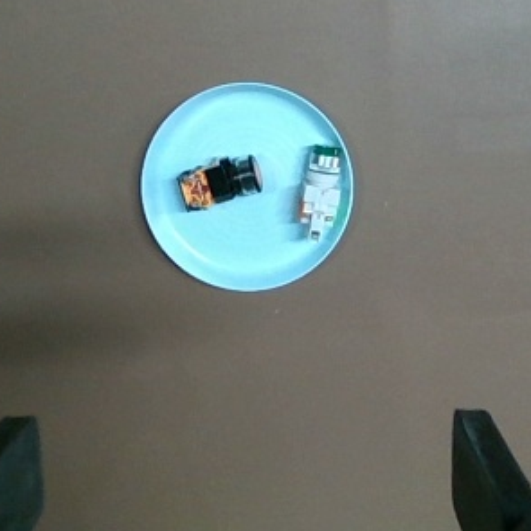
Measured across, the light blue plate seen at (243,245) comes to 184mm.
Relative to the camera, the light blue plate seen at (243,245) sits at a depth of 629mm.
